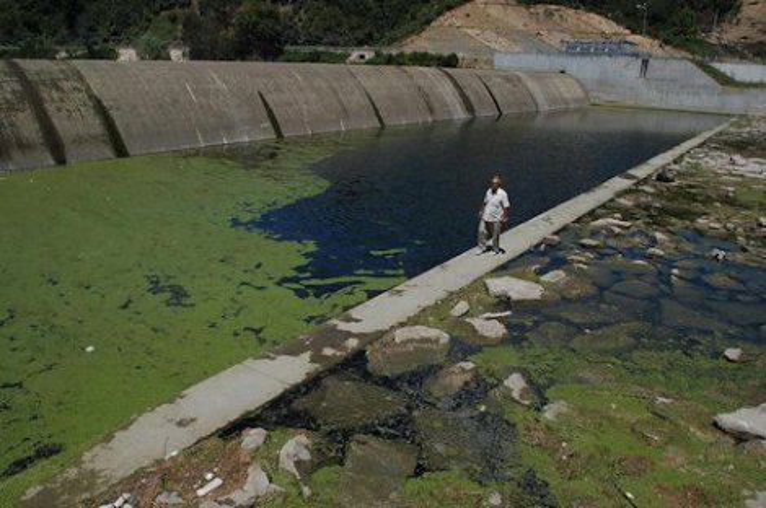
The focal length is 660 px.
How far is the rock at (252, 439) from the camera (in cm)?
682.8
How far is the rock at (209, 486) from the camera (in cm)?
608.0
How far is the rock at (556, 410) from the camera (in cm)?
764.8
